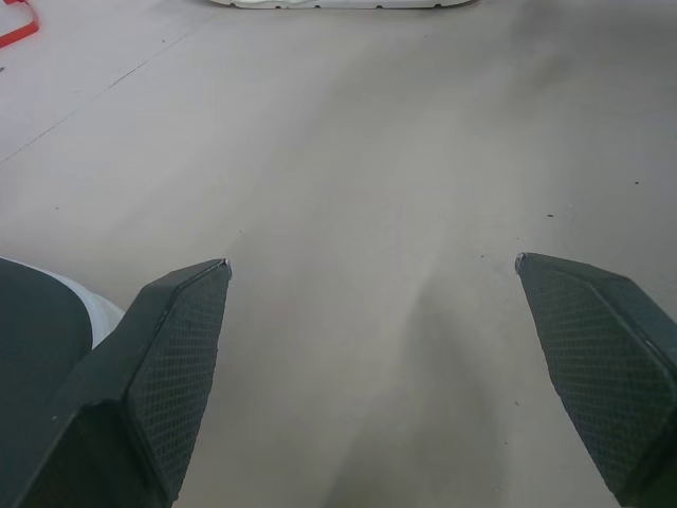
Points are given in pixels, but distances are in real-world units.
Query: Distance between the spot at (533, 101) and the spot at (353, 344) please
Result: 6.7 inches.
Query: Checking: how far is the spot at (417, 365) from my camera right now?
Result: 4.8 inches.
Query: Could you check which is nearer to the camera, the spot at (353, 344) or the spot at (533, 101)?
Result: The spot at (353, 344).
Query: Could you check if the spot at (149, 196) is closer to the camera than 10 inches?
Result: Yes.
